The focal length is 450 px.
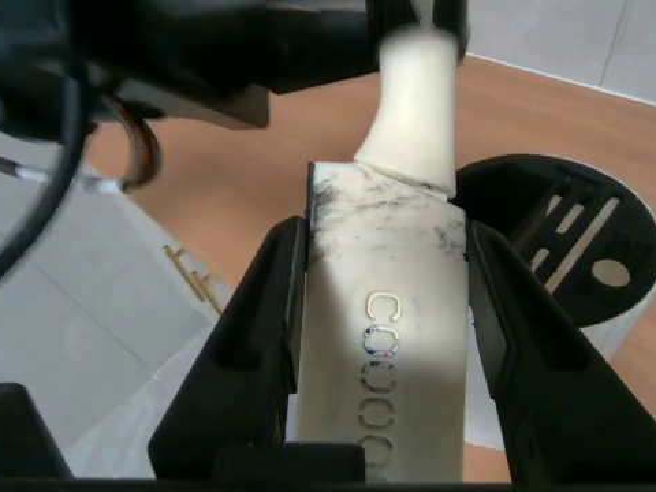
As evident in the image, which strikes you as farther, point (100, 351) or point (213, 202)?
point (100, 351)

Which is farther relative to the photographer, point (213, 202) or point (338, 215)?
point (213, 202)

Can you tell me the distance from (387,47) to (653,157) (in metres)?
0.535

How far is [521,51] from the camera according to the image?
681 mm

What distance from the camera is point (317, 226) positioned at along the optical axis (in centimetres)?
15.0

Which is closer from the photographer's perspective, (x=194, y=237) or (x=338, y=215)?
(x=338, y=215)

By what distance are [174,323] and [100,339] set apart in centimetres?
19.6

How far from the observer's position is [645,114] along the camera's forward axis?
0.584 metres

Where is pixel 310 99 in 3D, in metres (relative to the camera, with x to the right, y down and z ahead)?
(-0.030, -0.255, 0.771)

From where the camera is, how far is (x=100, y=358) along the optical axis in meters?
1.173

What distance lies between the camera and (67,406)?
116.8cm

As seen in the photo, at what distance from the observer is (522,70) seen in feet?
2.316

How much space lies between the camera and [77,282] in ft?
3.402

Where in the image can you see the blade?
(388, 295)

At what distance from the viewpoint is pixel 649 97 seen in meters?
0.585

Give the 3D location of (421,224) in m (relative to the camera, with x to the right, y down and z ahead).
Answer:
(0.031, -0.007, 0.149)

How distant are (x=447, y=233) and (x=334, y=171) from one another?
0.045 m
